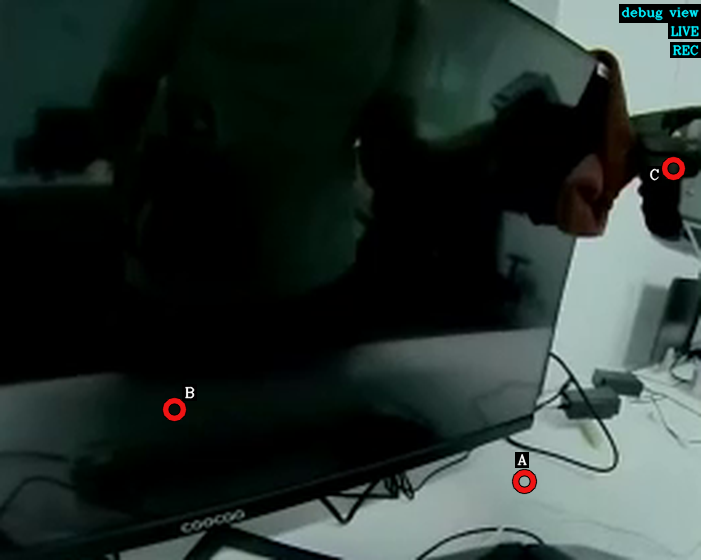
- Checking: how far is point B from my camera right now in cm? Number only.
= 23.4
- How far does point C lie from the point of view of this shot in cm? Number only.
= 24.8
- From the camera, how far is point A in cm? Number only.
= 42.3
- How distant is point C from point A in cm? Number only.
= 39.8
